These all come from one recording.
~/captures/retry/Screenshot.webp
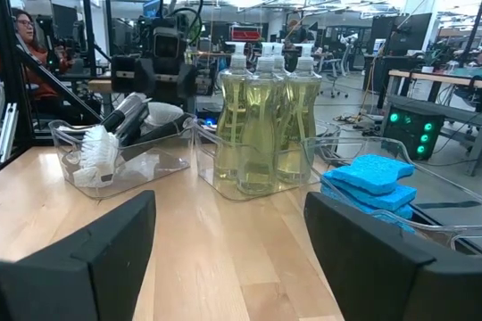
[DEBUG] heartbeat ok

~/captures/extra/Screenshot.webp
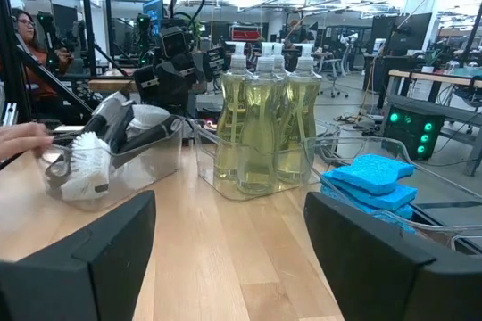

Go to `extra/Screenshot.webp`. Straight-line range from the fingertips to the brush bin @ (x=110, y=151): 39.3 centimetres.
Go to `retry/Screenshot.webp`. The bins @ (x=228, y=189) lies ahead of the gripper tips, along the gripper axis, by 36.4 centimetres.
